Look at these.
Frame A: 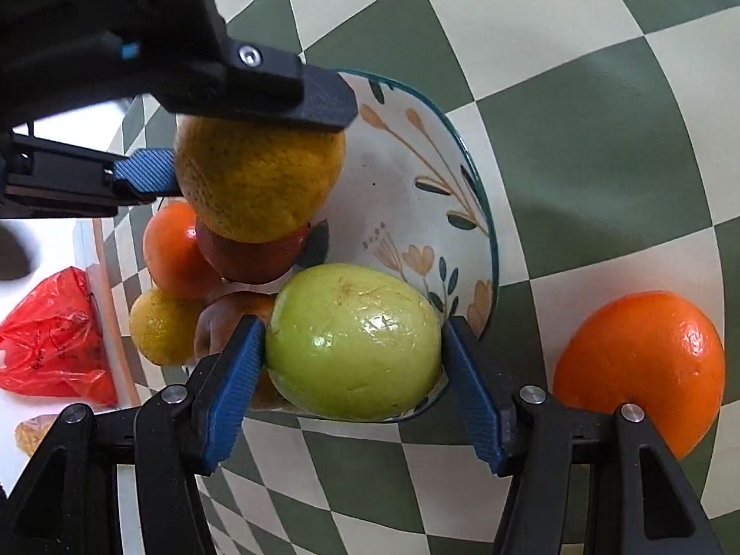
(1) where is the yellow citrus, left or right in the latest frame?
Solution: left
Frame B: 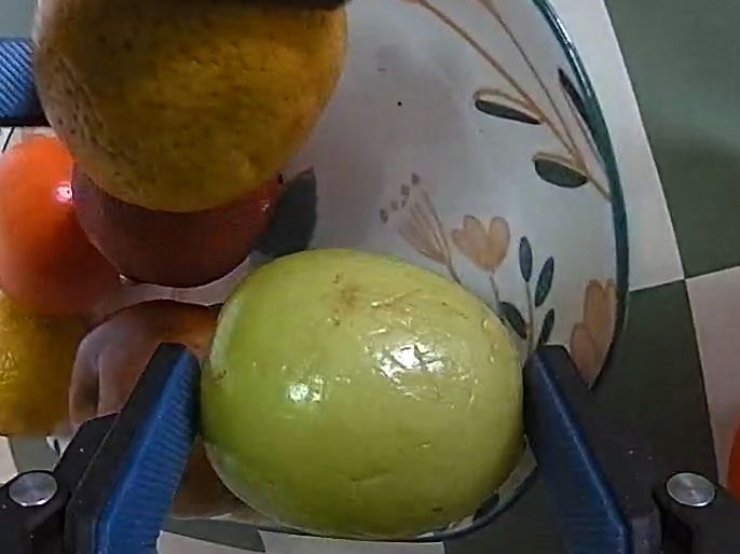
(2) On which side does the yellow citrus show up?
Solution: left
